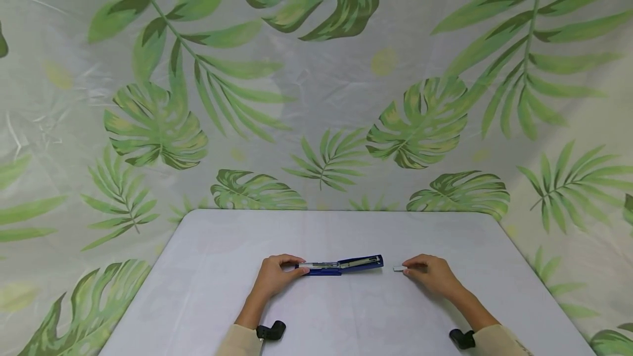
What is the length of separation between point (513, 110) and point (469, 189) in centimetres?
27.5

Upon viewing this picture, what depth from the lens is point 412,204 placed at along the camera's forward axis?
2.493 feet

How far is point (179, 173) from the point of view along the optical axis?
27.70 inches

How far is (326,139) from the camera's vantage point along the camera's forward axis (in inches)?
22.66

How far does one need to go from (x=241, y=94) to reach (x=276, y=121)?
96mm

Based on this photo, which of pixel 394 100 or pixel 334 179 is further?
pixel 334 179

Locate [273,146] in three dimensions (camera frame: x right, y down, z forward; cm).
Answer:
(-9.8, -9.1, 60.0)

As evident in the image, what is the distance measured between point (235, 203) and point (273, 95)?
434mm

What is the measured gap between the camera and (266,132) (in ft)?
1.877

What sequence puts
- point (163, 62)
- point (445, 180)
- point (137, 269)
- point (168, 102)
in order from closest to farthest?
point (163, 62)
point (168, 102)
point (137, 269)
point (445, 180)

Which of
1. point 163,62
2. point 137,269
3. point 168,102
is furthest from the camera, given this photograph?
point 137,269

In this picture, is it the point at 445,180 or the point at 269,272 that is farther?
the point at 445,180

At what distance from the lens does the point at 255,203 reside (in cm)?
77.9

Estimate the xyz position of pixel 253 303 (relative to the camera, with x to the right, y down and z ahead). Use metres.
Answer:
(-0.121, 0.287, 0.499)

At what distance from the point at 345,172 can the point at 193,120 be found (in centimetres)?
41.0

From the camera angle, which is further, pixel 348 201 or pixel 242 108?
pixel 348 201

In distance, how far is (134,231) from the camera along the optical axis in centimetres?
56.9

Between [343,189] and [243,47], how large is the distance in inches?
18.30

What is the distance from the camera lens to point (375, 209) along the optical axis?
0.788 m

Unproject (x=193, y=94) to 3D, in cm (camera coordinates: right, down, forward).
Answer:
(-26.1, -20.9, 52.8)

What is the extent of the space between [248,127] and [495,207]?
2.529 ft

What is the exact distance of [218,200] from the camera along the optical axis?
0.781m

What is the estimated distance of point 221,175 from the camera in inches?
27.75
